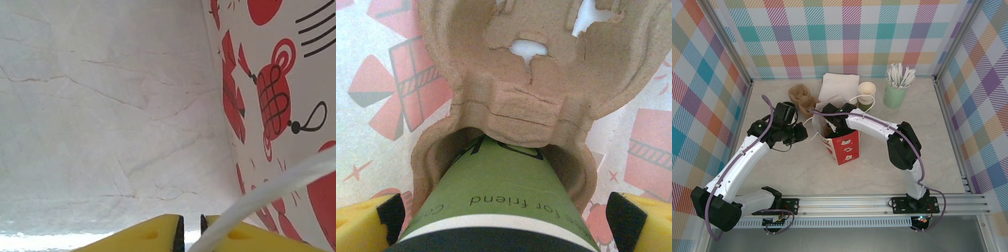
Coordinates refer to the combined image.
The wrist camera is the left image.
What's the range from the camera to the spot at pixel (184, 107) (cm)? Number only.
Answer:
29.2
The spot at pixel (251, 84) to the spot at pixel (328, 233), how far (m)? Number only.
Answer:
0.082
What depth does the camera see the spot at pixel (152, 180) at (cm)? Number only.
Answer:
29.2
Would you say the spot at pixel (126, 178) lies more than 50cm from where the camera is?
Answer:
no
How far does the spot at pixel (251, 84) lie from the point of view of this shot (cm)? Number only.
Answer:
19.9
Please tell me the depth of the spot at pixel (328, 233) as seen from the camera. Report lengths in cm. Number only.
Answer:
16.6
